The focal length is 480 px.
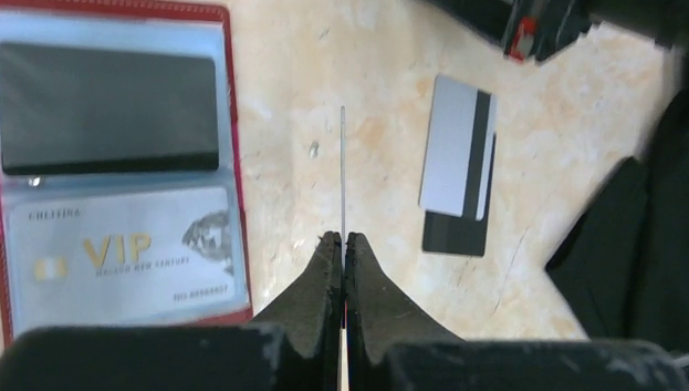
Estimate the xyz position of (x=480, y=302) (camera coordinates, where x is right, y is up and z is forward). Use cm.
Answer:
(9.2, -7.3, 32.6)

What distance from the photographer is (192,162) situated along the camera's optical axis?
0.725ft

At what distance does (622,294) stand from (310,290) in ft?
1.243

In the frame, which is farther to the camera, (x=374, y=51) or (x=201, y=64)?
(x=374, y=51)

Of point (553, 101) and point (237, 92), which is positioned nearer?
point (237, 92)

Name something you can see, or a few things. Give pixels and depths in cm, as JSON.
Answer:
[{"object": "card holder", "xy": [231, 156], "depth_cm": 23.4}]

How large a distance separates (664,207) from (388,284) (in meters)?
0.389

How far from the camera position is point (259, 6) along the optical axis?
24.5 cm

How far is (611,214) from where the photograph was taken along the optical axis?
38.3 centimetres

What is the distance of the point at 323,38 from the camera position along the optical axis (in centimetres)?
26.4

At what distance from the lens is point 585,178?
15.01 inches

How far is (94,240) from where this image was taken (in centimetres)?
20.1

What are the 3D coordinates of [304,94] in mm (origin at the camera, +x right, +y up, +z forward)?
(-22, 55, 259)

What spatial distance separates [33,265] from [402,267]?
19.1cm

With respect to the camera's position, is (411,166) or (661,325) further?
(661,325)

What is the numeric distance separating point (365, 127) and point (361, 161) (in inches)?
0.78

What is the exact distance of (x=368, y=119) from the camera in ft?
0.918

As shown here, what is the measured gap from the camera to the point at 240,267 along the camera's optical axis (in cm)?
23.5
